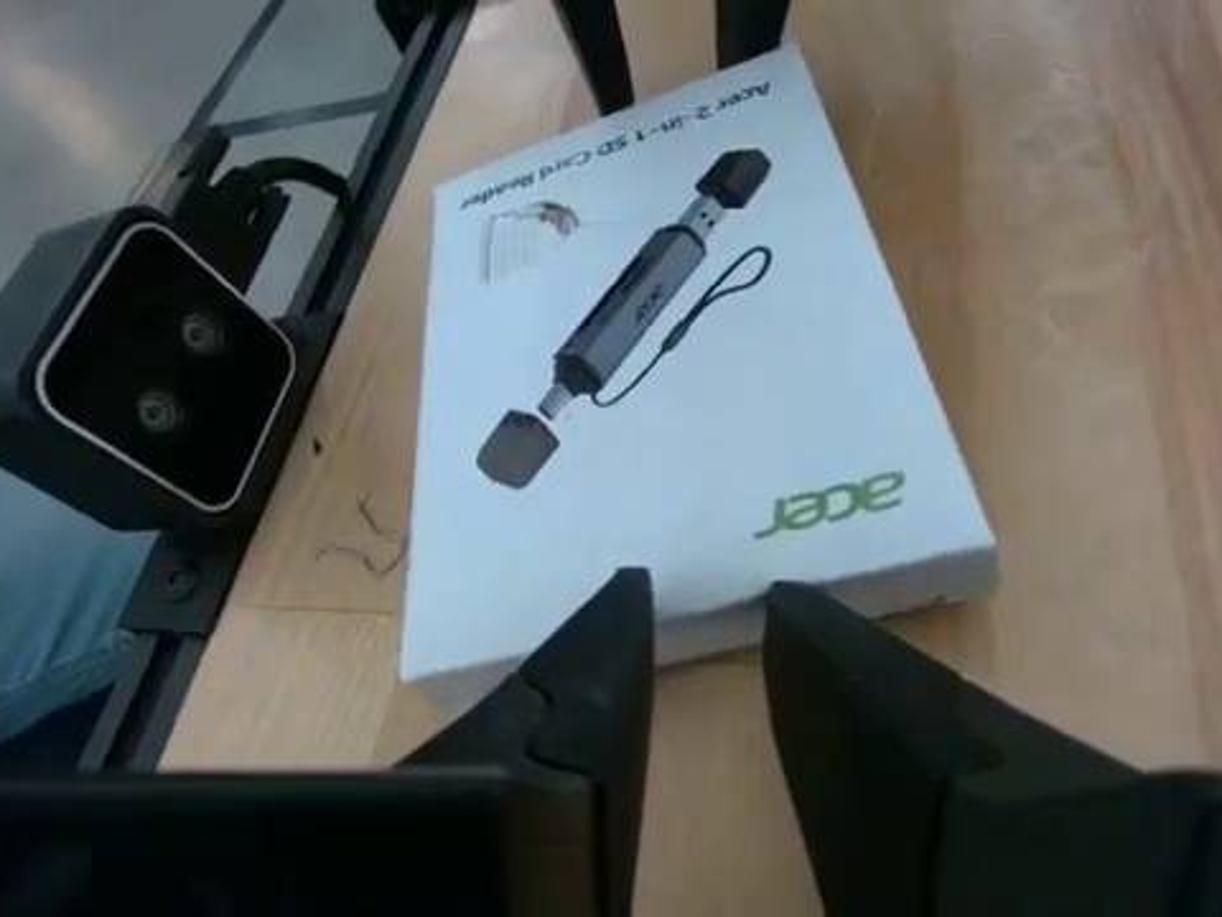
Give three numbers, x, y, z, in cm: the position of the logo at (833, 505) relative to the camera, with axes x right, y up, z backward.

(2.8, -0.6, -11.1)

